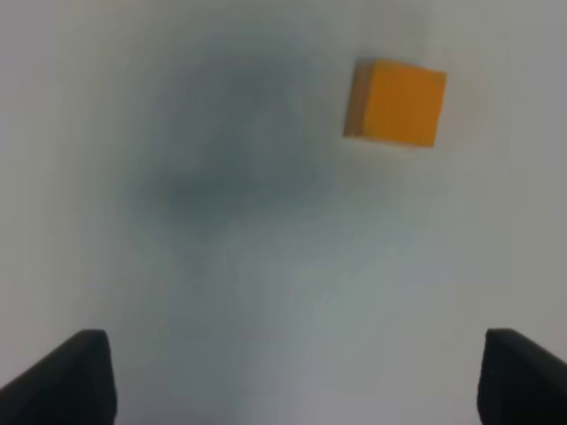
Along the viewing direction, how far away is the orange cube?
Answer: 28.9 centimeters, roughly.
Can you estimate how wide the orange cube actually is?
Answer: About 5.4 centimeters.
